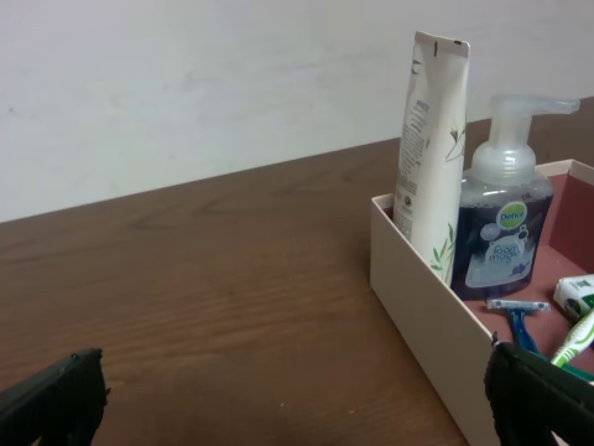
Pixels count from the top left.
end effector tip to the Pantene tube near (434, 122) distance (meters) ... 0.197
the blue soap pump bottle lateral side vs the fingertips ... right
approach-axis distance from fingertips to the toothbrush (meters) ... 0.139
measured depth of the blue soap pump bottle (meters) ... 0.288
